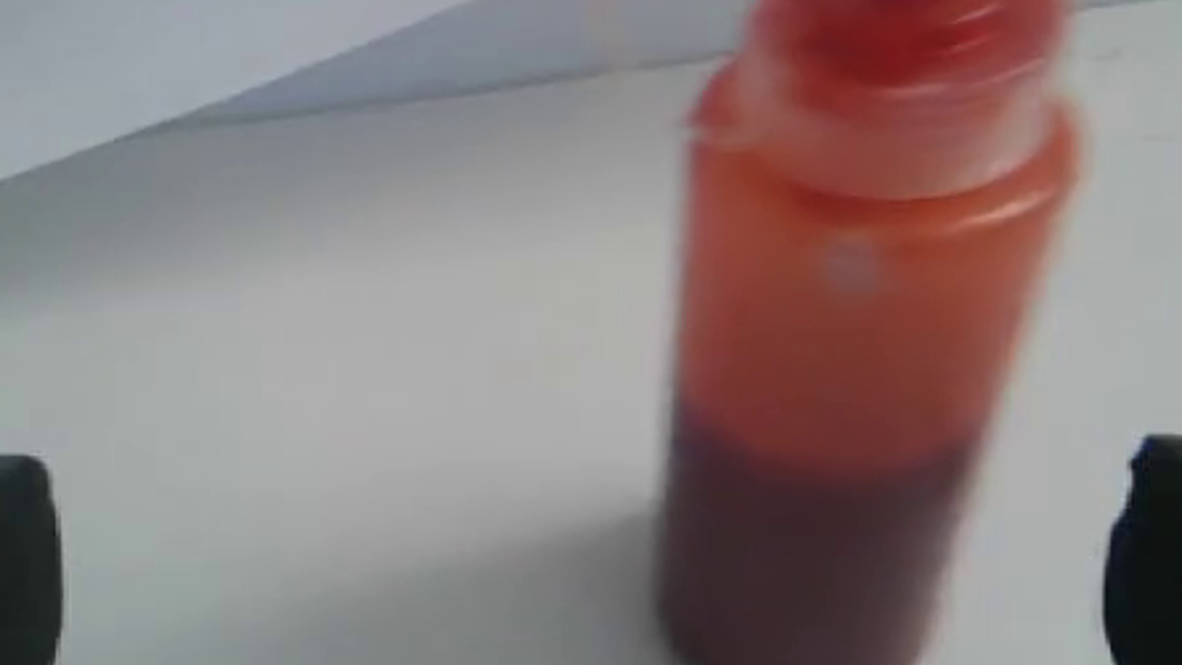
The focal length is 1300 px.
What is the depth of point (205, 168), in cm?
46.9
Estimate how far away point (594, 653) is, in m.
0.321
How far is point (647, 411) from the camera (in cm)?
37.9
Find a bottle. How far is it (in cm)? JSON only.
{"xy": [883, 141], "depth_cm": 20.7}
